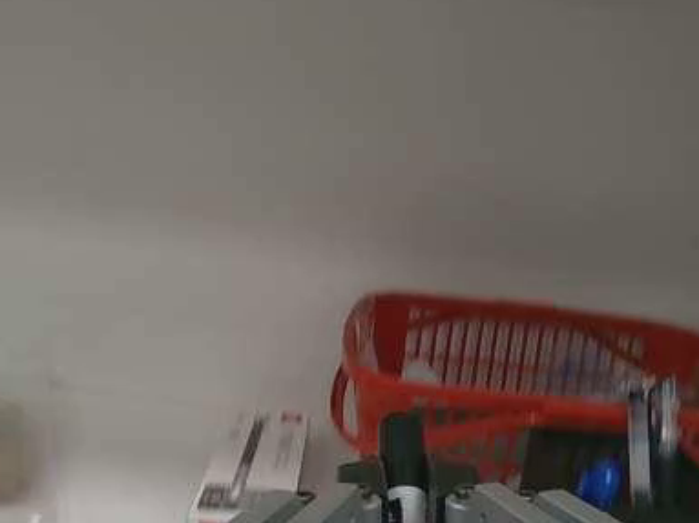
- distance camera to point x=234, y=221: 21 in
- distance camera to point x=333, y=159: 20 in
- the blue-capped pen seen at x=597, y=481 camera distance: 10 in
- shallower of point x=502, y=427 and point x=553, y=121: point x=502, y=427
